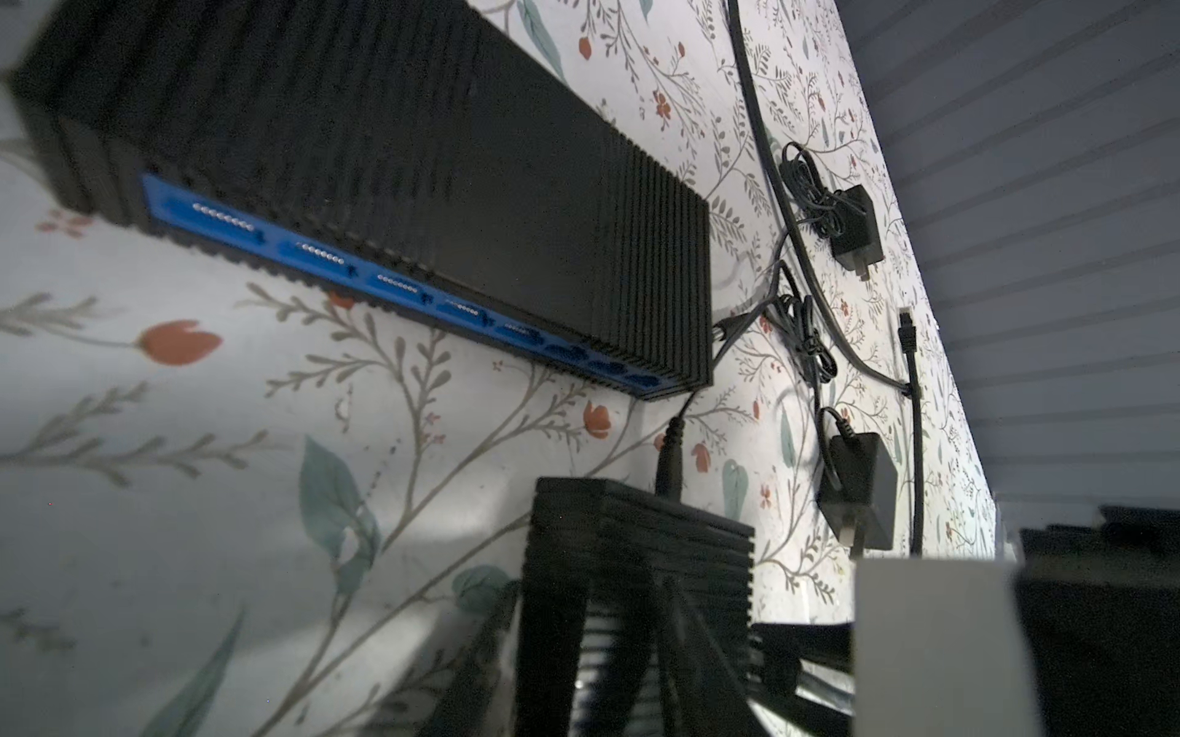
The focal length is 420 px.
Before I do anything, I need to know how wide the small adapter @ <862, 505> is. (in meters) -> 0.043 m, roughly.
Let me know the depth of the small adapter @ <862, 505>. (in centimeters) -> Estimated at 20.8 cm.
